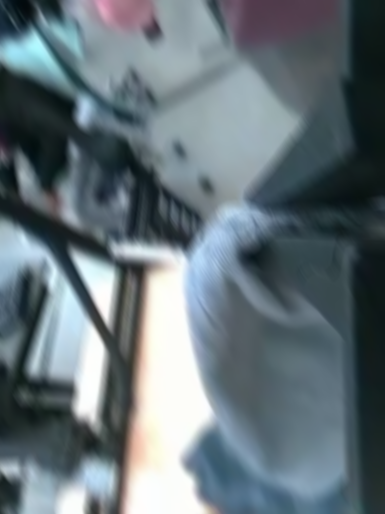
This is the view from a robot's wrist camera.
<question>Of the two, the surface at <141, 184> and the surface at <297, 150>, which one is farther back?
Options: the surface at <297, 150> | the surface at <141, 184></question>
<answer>the surface at <141, 184></answer>
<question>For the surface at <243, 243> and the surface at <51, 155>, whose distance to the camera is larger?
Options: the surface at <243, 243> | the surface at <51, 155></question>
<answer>the surface at <51, 155></answer>
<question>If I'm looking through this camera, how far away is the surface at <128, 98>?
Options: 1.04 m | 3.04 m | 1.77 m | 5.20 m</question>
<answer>3.04 m</answer>
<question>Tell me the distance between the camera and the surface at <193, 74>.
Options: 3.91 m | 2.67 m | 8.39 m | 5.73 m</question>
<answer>2.67 m</answer>
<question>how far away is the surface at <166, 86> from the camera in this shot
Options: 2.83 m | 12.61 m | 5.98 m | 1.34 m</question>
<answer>2.83 m</answer>
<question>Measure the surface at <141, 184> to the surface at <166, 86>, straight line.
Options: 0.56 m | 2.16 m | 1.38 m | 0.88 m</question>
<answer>2.16 m</answer>
